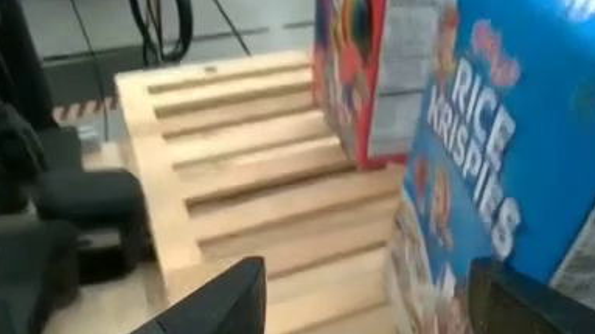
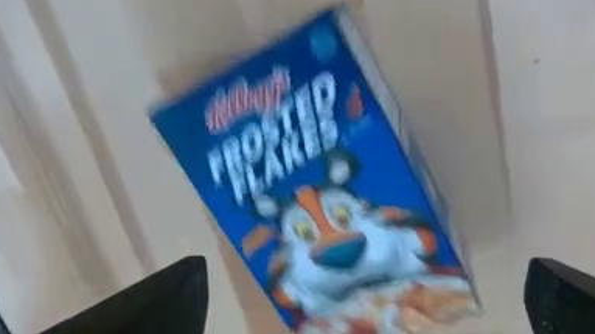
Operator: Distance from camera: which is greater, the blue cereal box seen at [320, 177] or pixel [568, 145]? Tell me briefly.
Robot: Pixel [568, 145], I'd say.
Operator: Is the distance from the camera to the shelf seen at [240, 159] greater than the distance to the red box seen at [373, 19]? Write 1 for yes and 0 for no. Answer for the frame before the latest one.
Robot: 1
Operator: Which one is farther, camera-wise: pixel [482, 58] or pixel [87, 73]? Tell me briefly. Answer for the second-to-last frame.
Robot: Pixel [87, 73].
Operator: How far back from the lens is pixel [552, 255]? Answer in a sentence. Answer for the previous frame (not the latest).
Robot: The depth is 86 mm.
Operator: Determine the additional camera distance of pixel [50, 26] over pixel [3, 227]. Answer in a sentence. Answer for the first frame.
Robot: The gap is 2514 mm.
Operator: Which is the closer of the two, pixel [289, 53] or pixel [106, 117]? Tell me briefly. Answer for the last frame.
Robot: Closer: pixel [289, 53]
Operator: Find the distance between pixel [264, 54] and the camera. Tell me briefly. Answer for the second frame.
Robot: Roughly 150 mm from the viewpoint.
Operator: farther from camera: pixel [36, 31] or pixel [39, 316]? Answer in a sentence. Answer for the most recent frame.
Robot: Pixel [39, 316] lies farther out.
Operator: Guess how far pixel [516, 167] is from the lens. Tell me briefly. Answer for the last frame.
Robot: About 202 mm.
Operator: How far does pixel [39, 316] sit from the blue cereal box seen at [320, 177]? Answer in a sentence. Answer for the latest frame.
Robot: They're about 198 mm apart.
